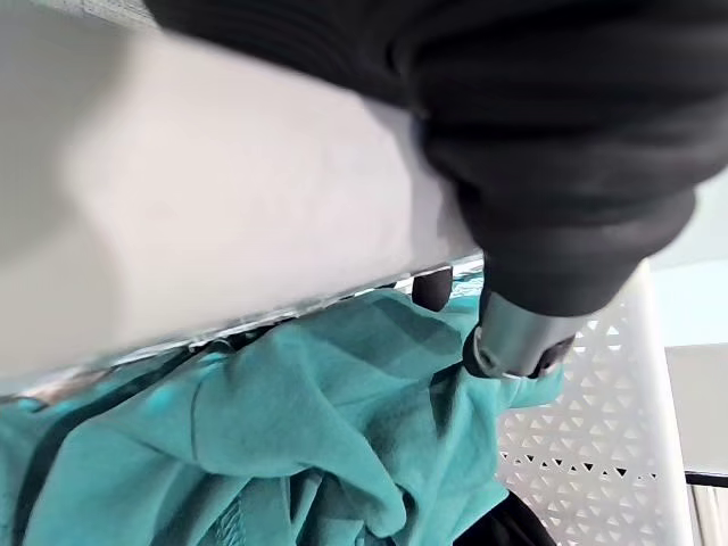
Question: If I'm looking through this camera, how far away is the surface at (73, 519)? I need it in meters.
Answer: 0.096 m.

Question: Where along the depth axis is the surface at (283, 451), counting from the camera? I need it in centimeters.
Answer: 9.9 cm.

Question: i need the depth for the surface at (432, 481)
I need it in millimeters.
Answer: 119 mm.

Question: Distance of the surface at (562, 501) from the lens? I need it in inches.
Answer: 7.0 in.

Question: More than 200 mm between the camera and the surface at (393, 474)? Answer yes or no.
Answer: No.

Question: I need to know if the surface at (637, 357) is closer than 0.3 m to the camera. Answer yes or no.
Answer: Yes.

